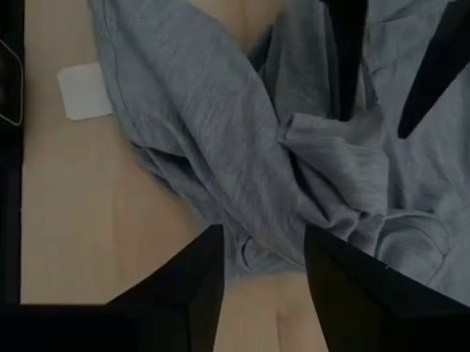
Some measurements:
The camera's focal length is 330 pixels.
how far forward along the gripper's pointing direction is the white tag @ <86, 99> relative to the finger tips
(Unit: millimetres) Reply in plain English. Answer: Looks like 114 mm.
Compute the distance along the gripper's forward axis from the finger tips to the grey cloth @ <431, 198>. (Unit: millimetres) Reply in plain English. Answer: 126 mm from the fingertips.
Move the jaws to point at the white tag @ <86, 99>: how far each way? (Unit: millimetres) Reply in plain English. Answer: Roughly 105 mm to the left and 32 mm up.
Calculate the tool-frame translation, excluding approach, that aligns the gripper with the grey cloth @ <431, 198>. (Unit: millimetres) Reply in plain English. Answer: To line the gripper up with the grey cloth @ <431, 198> in its own frame, it should move 137 mm to the right and 42 mm down.
